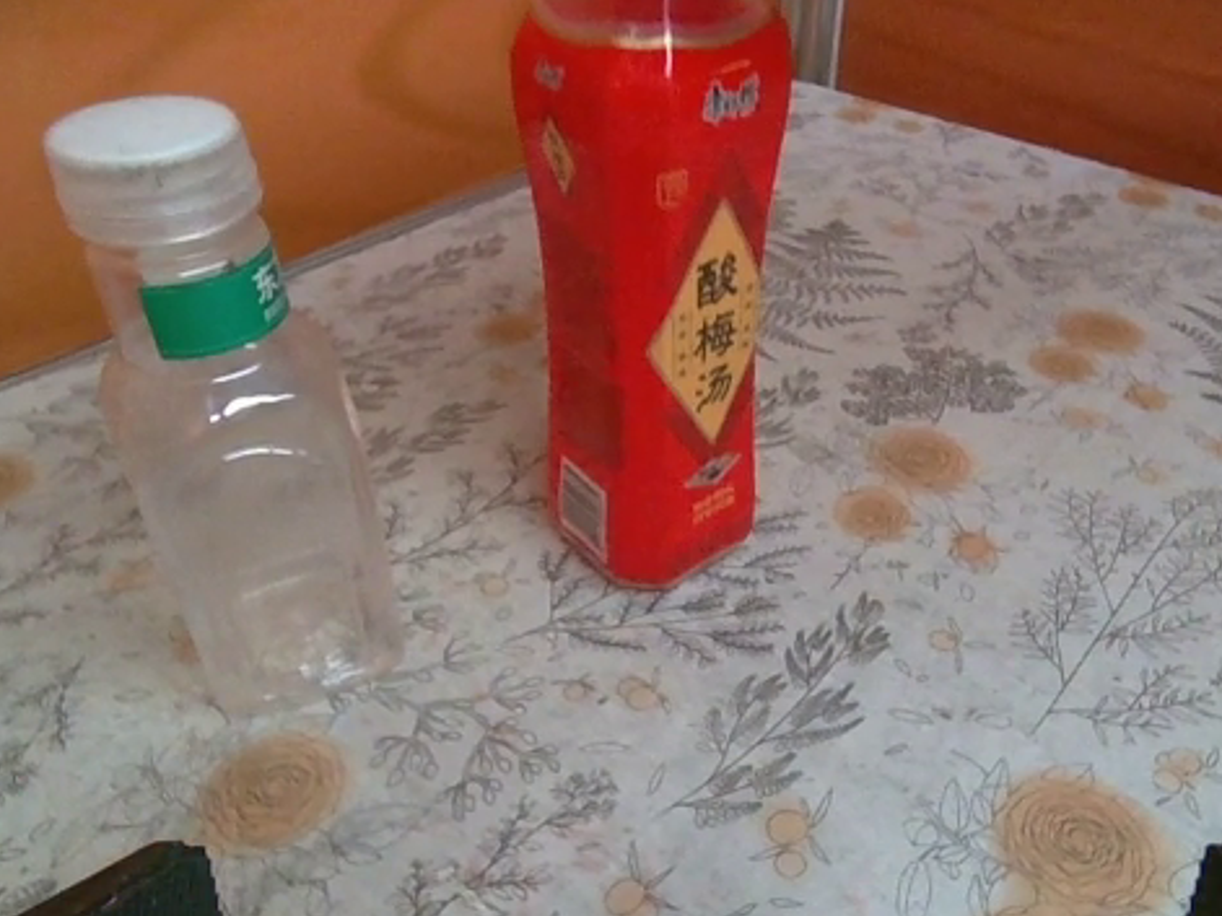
If this photo were flipped left to right, which half would the slim bottle at x=224, y=398 appear in, right or left?
Right.
If you walked around to the far side and faced the camera, would the red bottle at x=649, y=60 be on your left or right relative to the slim bottle at x=224, y=398?
Left.
